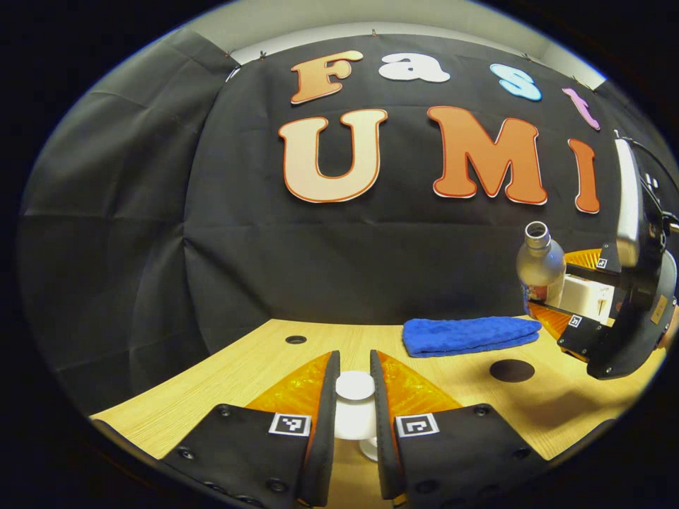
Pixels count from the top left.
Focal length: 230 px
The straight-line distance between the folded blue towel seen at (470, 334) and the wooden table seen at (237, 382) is 51 centimetres.
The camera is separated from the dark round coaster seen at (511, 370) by 28 centimetres.
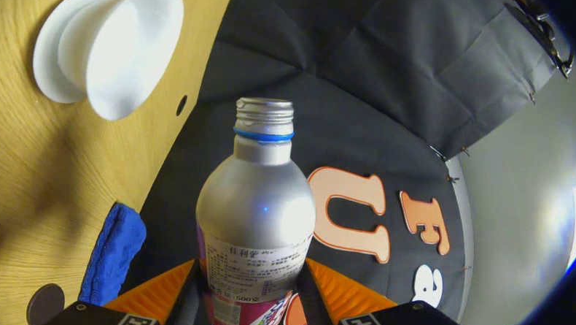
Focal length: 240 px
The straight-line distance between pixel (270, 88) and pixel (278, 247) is 73 centimetres.
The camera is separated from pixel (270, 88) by 74 centimetres.
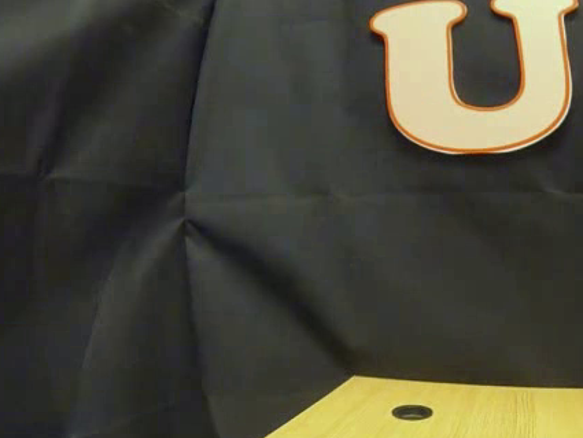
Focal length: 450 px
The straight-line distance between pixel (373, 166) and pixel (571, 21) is 41 centimetres.
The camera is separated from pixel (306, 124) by 72 centimetres.
